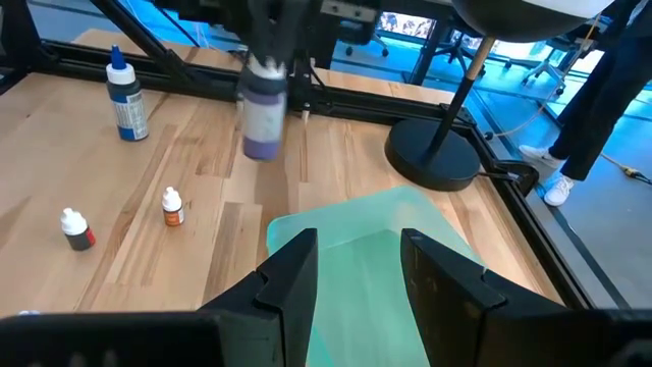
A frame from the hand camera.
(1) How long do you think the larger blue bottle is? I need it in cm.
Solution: 11.5 cm
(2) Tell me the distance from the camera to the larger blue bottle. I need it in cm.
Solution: 38.7 cm
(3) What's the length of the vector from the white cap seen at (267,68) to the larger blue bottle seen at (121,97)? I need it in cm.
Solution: 26.5 cm
